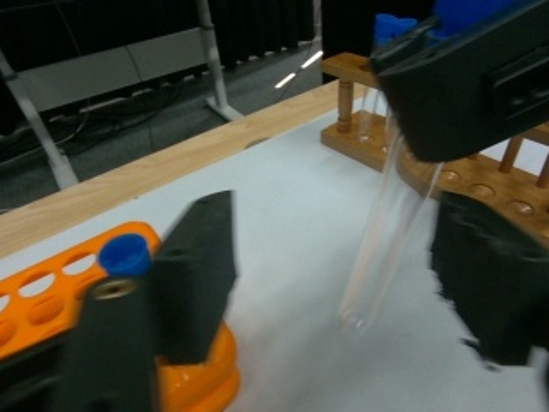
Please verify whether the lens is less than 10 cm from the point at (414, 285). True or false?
False.

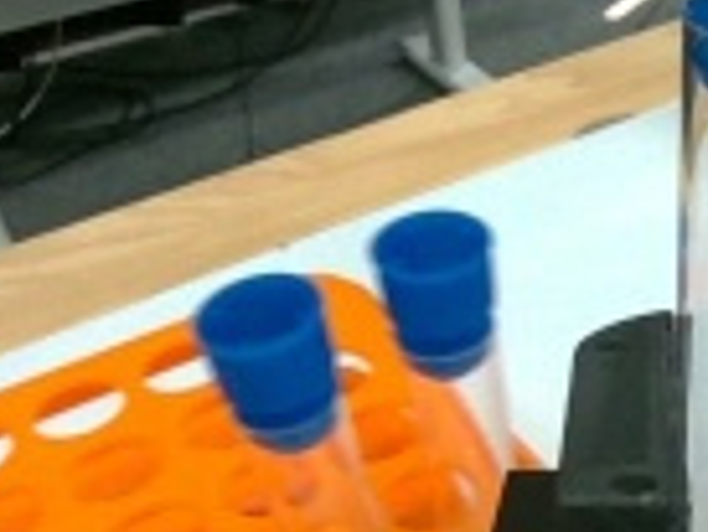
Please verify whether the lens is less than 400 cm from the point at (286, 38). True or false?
True.

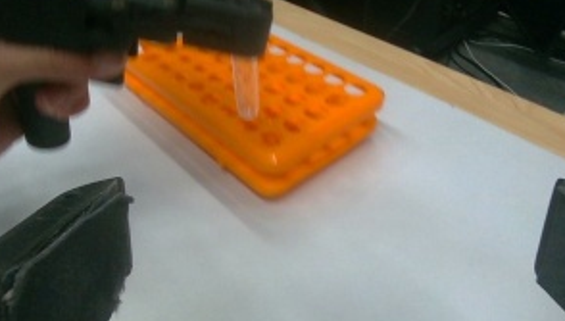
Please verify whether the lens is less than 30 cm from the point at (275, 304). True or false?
True.

